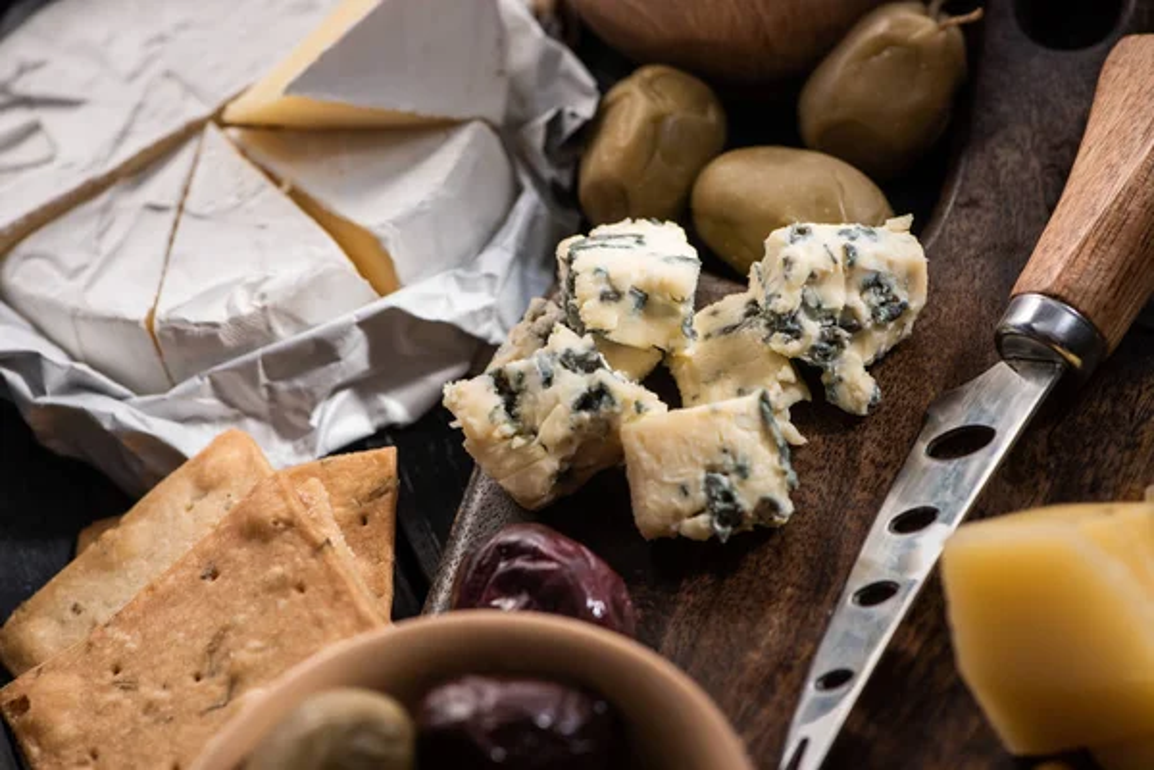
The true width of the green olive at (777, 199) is 1.9 centimeters.
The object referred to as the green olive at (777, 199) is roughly 3.1 centimeters long.
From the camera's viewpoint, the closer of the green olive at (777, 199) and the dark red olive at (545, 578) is the dark red olive.
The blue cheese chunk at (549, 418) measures 2.8 centimeters across.
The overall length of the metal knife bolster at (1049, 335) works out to 1.6 centimeters.
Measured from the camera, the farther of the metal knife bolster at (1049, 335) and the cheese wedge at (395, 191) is the cheese wedge.
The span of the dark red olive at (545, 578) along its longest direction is 2.4 centimeters.
